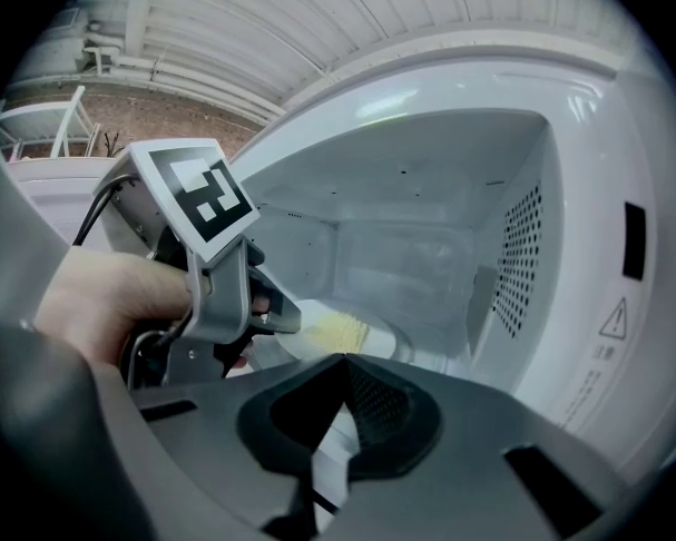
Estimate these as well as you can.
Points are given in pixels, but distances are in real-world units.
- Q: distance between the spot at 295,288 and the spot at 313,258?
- 6.8 cm
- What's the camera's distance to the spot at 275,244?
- Depth: 26.4 cm.
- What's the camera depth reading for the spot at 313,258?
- Maybe 33.1 cm.
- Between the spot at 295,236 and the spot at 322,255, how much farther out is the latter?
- Depth difference is 5.5 cm.
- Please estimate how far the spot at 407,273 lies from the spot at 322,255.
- Somewhere around 17.0 cm.
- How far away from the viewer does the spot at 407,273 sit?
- The spot at 407,273 sits about 28.6 cm away.
